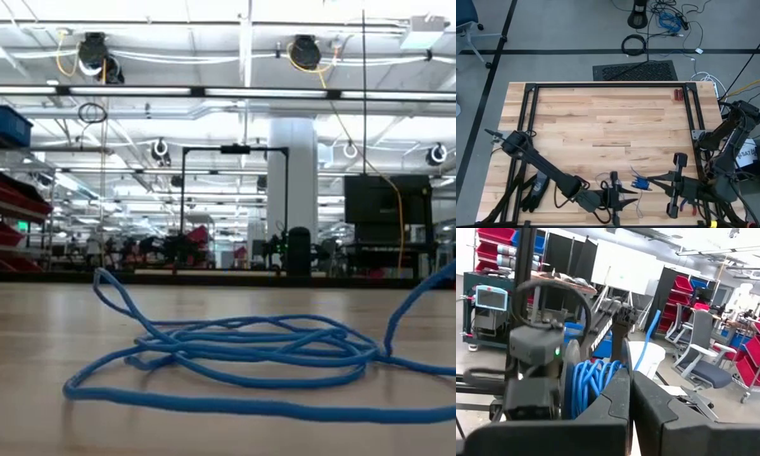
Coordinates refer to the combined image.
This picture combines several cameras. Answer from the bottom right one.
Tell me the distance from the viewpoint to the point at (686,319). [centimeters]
404.5 centimeters

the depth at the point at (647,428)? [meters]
0.071 meters

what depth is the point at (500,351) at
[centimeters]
246.3 centimeters

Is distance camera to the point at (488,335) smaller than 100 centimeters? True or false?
False

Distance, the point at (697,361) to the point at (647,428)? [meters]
2.132 meters

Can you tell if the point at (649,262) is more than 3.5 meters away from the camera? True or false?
True

